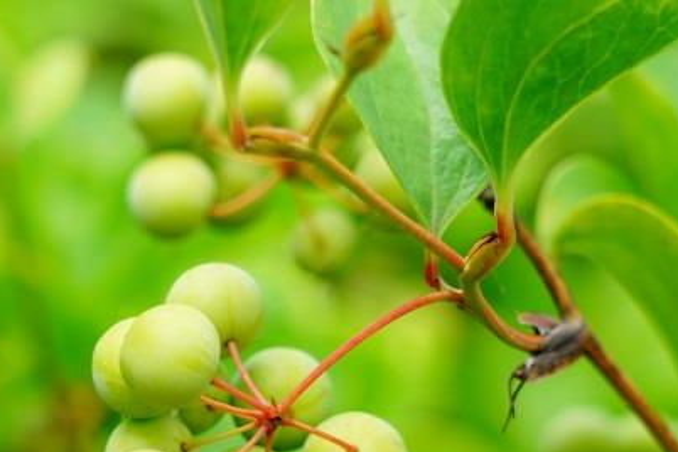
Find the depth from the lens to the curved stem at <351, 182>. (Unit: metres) 0.176
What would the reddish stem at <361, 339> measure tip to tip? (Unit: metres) 0.017
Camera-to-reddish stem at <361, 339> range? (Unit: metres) 0.173
